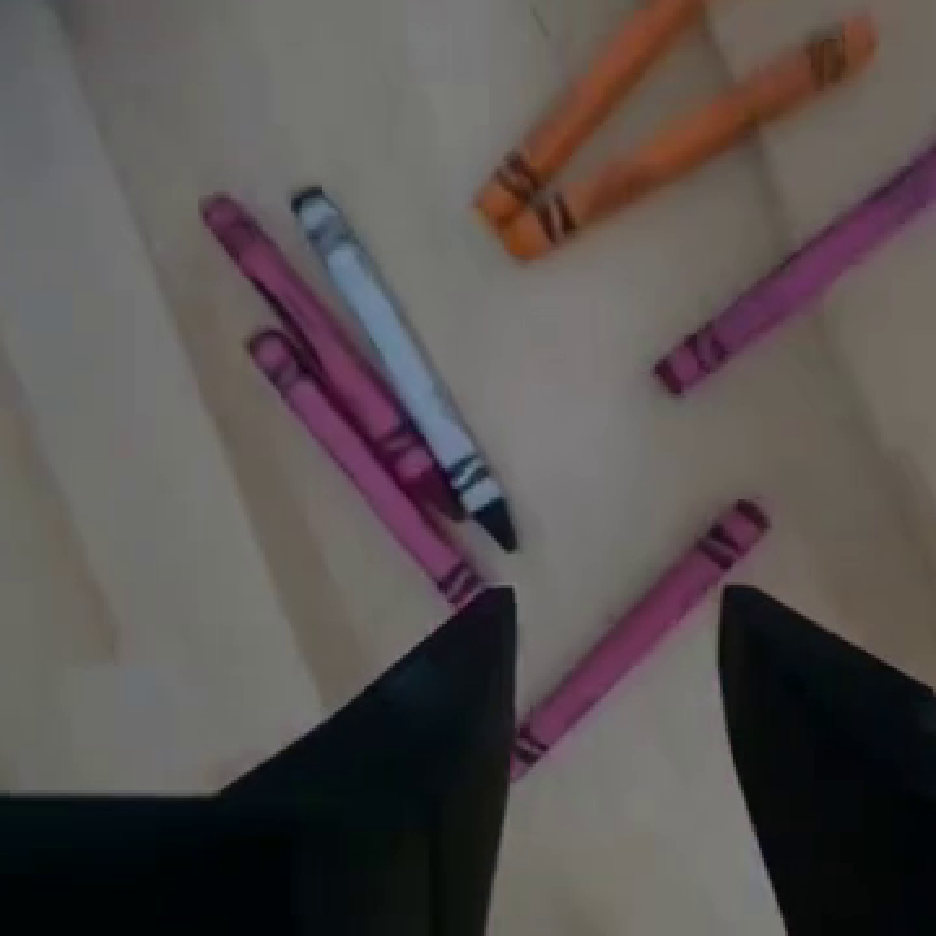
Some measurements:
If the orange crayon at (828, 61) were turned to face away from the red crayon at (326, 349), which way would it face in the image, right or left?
right
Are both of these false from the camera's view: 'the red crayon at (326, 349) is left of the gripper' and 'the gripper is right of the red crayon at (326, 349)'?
no
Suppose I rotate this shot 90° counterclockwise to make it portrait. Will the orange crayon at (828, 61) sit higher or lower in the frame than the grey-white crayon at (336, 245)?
higher
